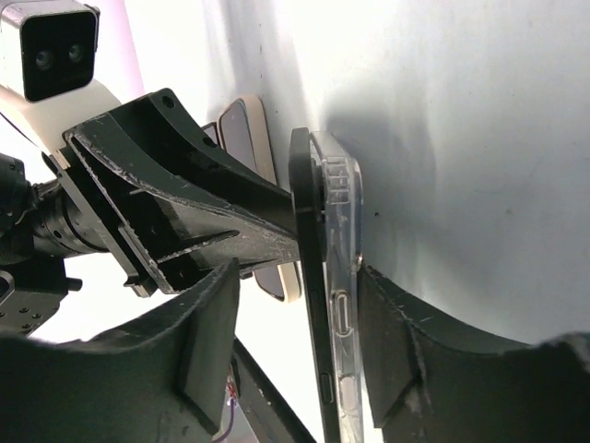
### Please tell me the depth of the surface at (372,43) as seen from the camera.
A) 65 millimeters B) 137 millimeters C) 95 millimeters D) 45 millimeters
B)

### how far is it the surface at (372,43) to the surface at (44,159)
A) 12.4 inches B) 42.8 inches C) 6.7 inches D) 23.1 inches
C)

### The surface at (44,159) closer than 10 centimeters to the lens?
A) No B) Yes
A)

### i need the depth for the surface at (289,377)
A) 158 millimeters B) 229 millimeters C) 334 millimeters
C)

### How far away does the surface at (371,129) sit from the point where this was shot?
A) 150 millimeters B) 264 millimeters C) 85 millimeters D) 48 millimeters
A)

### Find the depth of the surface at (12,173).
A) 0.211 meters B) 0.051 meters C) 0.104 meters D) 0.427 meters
A)

